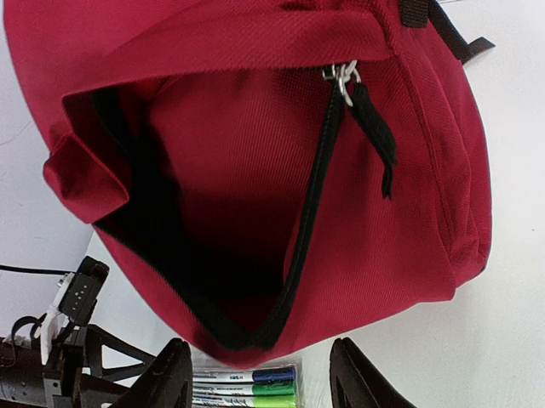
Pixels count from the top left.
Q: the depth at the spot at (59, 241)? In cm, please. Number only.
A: 53.0
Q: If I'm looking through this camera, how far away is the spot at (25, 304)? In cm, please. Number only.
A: 44.9
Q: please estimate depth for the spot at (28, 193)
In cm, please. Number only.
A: 47.8
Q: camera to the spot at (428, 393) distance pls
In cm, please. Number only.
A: 16.5
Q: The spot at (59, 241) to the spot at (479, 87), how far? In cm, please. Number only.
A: 77.6
